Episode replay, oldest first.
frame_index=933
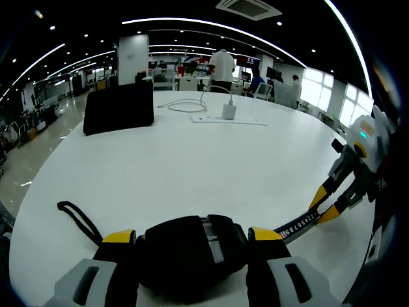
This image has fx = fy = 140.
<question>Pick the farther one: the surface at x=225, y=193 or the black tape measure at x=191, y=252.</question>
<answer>the surface at x=225, y=193</answer>
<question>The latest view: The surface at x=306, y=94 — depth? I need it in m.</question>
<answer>4.323 m</answer>
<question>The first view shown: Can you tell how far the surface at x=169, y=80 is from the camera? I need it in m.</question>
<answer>2.620 m</answer>
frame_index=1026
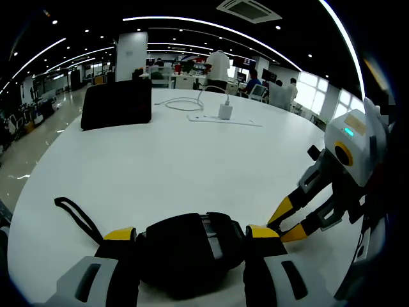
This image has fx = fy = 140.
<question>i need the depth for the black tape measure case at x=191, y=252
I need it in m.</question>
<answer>0.063 m</answer>
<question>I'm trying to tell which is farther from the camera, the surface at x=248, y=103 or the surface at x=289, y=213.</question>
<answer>the surface at x=248, y=103</answer>
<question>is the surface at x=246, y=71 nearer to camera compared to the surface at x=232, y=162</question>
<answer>no</answer>
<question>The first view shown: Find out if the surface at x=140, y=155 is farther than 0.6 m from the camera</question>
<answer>no</answer>
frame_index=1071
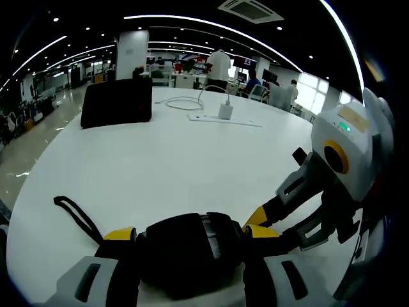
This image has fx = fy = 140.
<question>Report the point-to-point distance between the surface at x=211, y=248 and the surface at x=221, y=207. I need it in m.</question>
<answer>0.125 m</answer>
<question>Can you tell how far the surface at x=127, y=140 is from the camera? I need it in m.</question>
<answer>0.276 m</answer>
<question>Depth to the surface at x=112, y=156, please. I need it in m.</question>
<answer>0.229 m</answer>
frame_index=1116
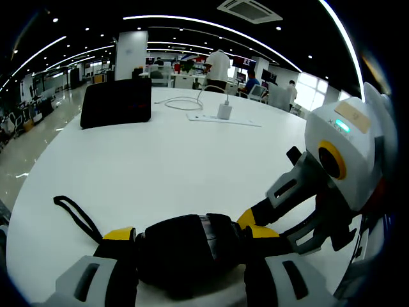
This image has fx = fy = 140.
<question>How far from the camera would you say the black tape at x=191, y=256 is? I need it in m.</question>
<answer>0.060 m</answer>
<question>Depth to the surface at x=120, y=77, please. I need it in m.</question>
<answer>3.817 m</answer>
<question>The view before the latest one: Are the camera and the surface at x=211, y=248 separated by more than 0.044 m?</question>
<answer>yes</answer>
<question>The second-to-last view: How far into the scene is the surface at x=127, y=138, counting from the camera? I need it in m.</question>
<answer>0.282 m</answer>
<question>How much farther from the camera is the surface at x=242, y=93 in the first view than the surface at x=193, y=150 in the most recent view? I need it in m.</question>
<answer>3.117 m</answer>
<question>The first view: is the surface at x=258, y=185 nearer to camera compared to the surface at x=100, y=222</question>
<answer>no</answer>
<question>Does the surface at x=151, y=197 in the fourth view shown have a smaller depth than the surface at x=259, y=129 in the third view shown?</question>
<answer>yes</answer>
